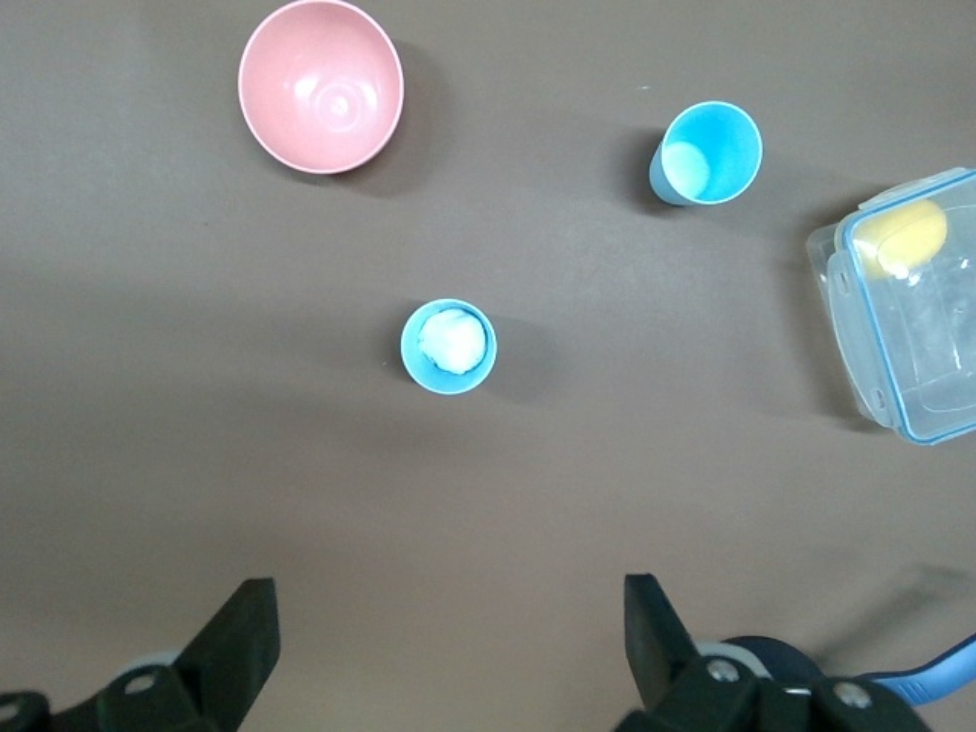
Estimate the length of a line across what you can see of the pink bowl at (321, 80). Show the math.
True size ≈ 13.5 cm
Edge pixels: (238, 86), (403, 86)
Size in pixels = 403 − 238 = 165 px
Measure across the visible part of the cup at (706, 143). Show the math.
True size ≈ 8.3 cm
Edge pixels: (706, 102), (706, 205)
Size in pixels = 205 − 102 = 103 px
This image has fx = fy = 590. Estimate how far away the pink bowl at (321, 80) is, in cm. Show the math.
Depth = focal length × true size / size in pixels = 590 × 13.5 / 165 = 48.3 cm
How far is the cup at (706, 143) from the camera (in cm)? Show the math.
Depth = focal length × true size / size in pixels = 590 × 8.3 / 103 = 47.5 cm
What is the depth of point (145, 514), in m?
0.587
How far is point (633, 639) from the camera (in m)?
0.139
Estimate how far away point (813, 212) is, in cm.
53.4
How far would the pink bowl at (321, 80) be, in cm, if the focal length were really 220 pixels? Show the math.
Depth = focal length × true size / size in pixels = 220 × 13.5 / 165 = 18.0 cm
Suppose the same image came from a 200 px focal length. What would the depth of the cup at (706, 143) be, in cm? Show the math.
Depth = focal length × true size / size in pixels = 200 × 8.3 / 103 = 16.1 cm
